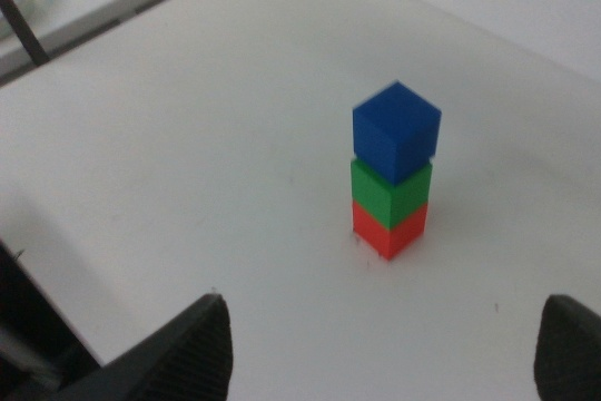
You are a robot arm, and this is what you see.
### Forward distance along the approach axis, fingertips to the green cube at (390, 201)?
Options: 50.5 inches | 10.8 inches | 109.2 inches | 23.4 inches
10.8 inches

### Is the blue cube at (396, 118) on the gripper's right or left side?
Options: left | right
right

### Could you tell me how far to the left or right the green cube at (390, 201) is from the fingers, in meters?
right by 0.019 meters

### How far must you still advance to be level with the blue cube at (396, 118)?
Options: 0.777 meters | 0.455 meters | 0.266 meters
0.266 meters

